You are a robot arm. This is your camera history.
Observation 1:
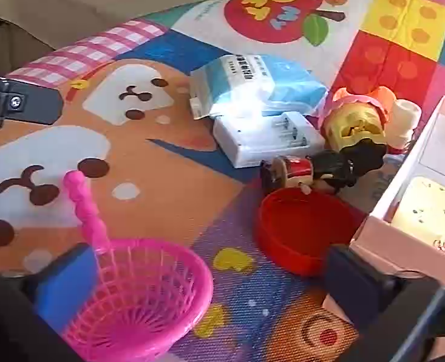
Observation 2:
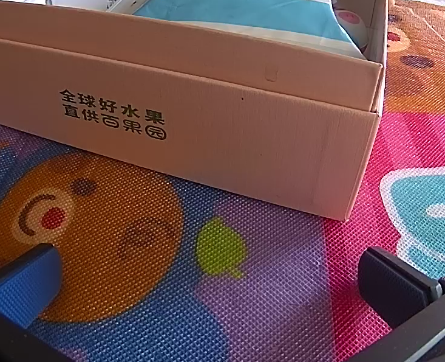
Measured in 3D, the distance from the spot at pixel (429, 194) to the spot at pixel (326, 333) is 9 cm.
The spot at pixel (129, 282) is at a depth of 15 cm.
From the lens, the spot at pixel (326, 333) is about 14 cm away.
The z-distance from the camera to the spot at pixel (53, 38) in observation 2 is 16 cm.
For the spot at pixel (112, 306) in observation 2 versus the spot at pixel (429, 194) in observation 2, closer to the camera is the spot at pixel (112, 306) in observation 2.
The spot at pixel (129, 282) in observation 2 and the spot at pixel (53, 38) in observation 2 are 10 cm apart.
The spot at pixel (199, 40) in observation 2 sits 14 cm from the camera.
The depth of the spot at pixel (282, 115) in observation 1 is 38 cm.
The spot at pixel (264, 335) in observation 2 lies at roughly 14 cm from the camera.
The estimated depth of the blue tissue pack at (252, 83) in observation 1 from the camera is 35 cm.
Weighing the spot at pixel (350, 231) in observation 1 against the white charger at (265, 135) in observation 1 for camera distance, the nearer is the spot at pixel (350, 231) in observation 1.
